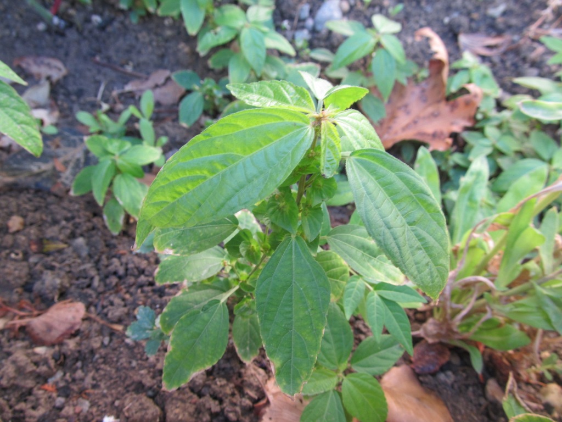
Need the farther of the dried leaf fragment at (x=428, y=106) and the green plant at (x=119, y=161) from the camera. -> The dried leaf fragment
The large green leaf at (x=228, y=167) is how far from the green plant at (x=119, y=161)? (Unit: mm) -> 147 mm
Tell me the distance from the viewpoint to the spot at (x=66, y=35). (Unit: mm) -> 369 mm
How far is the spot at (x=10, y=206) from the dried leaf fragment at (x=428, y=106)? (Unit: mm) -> 307 mm
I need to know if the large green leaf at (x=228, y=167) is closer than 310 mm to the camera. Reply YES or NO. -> YES
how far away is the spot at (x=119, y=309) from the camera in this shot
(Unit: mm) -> 257 mm
